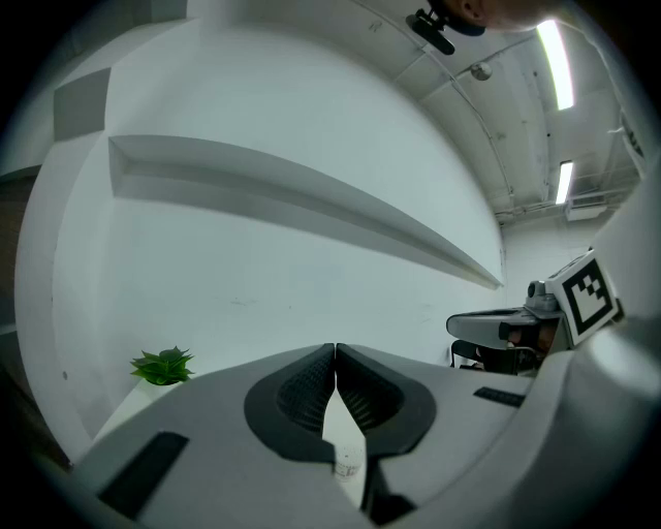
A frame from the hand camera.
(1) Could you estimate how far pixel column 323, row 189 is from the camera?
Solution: 55.8 cm
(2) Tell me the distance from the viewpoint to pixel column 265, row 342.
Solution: 48.3 cm
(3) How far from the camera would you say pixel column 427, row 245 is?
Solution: 100.8 cm
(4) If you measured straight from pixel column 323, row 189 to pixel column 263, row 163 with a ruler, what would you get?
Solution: 23.2 cm
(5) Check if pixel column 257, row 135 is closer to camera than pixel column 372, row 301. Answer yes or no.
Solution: yes
